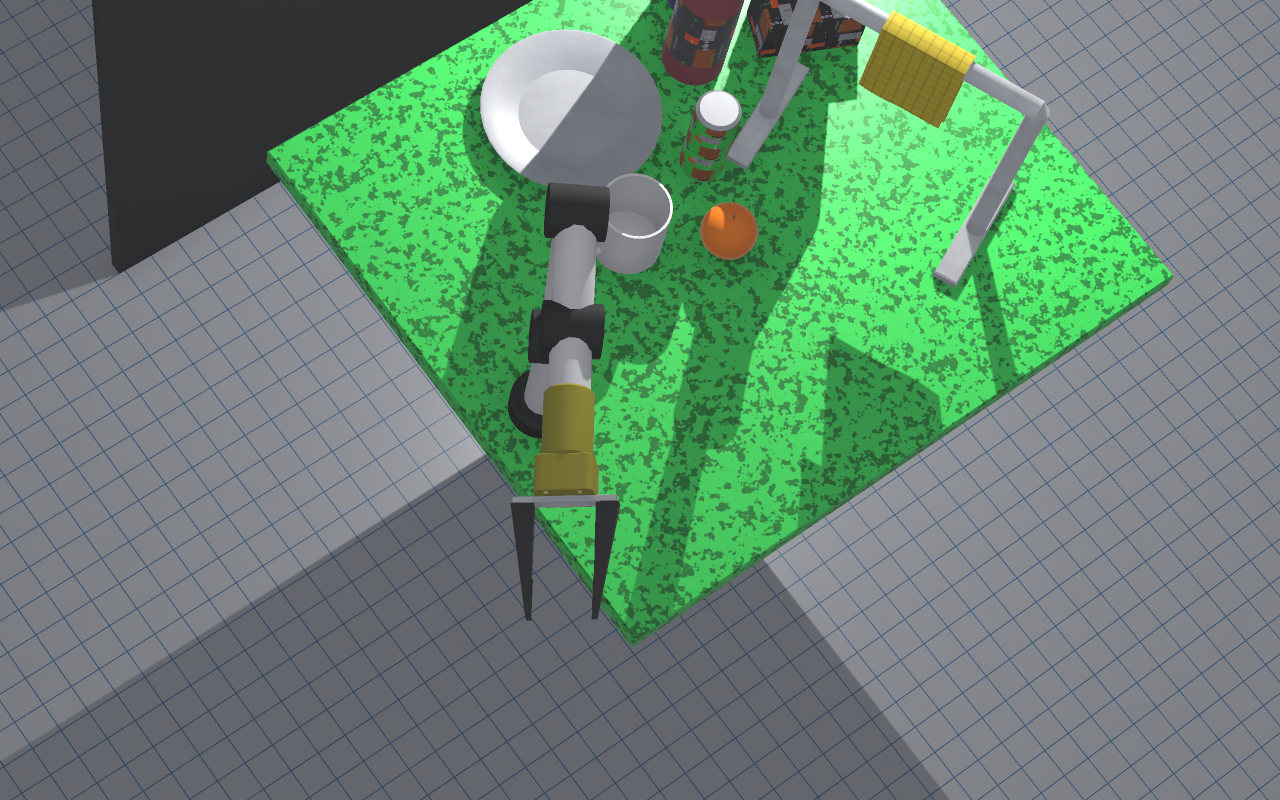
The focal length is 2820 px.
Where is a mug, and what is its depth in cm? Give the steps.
Location: (635, 223)
Opposite edges: (627, 273), (643, 175)
Span in the image = √((643 - 627)² + (273 - 175)²) = 99 px
Actual span ≈ 11.4 cm
Distance = focal length · actual span / span in the image = 2820 · 11.4 / 99 = 324.7 cm
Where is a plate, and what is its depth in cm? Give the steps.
Location: (571, 108)
Opposite edges: (480, 108), (661, 108)
Span in the image = 661 - 480 = 181 px
Actual span ≈ 21.5 cm
Distance = focal length · actual span / span in the image = 2820 · 21.5 / 181 = 335.0 cm
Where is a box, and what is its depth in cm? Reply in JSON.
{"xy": [821, 34], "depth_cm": 337.6}
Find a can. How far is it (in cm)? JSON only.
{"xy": [710, 135], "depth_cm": 321.2}
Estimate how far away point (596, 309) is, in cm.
287.3
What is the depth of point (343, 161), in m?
3.27
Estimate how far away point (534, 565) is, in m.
4.09
